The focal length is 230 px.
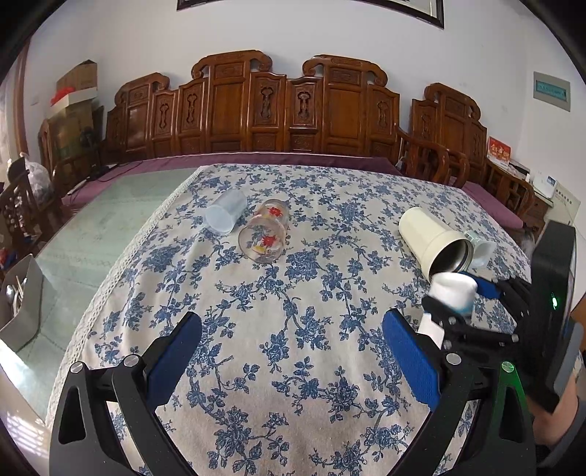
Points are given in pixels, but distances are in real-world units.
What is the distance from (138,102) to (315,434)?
6.225 ft

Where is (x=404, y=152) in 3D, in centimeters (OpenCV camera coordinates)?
(64.8, -55.9, 110.7)

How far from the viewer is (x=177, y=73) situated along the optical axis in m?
1.025

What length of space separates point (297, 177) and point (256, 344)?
1.581 ft

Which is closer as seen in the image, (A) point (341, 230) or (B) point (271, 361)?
(B) point (271, 361)

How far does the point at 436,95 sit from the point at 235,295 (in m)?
1.697

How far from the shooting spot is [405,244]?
38.8 cm

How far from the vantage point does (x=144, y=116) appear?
3.705ft

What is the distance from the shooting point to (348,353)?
0.224 metres

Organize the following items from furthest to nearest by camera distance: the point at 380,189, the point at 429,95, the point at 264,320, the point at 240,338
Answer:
the point at 429,95 → the point at 380,189 → the point at 264,320 → the point at 240,338

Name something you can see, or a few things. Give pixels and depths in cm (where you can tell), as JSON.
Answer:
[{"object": "frosted plastic cup", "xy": [225, 212], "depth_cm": 36.5}, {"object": "grey box", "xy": [19, 297]}, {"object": "printed glass", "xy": [265, 236]}]

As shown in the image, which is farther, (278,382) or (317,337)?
(317,337)

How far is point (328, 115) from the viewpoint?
3.800ft

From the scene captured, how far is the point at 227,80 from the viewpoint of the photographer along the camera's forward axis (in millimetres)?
1056

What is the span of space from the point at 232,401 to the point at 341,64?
5.029ft

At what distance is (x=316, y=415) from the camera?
0.557ft

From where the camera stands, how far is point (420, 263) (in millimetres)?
304

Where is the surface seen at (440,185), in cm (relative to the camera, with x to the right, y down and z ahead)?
(55.9, -24.1, 69.4)
